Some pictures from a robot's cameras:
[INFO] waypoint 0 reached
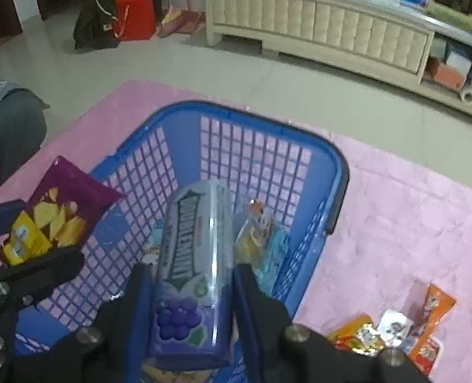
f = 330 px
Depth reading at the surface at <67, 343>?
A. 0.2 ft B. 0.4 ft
A. 0.2 ft
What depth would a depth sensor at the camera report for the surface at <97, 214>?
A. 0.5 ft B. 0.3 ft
A. 0.5 ft
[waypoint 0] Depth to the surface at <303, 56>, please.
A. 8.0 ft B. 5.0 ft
B. 5.0 ft
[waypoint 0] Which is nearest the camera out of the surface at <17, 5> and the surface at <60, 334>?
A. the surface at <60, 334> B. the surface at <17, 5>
A. the surface at <60, 334>
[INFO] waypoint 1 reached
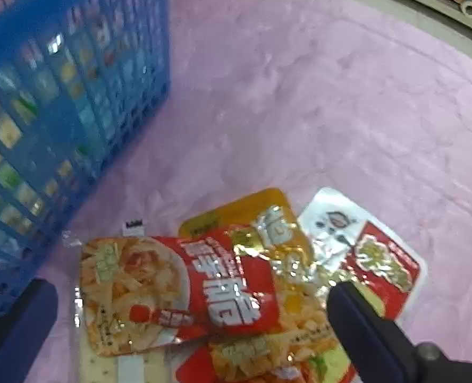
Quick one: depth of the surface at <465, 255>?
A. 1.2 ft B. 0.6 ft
B. 0.6 ft
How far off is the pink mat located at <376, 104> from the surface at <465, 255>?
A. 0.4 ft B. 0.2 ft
A. 0.4 ft
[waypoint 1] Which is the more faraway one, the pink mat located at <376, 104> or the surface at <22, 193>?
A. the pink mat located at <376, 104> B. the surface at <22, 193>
A. the pink mat located at <376, 104>
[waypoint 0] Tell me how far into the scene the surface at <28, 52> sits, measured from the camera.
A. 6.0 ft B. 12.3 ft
A. 6.0 ft
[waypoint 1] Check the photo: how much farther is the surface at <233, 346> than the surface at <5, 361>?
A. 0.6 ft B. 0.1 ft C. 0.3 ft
C. 0.3 ft
